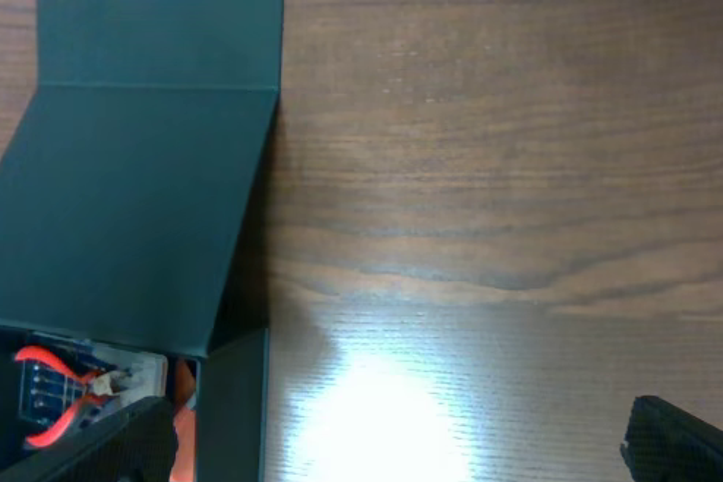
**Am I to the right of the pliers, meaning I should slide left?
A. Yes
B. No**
A.

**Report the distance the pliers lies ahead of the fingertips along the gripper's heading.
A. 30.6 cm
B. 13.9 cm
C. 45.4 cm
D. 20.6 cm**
D.

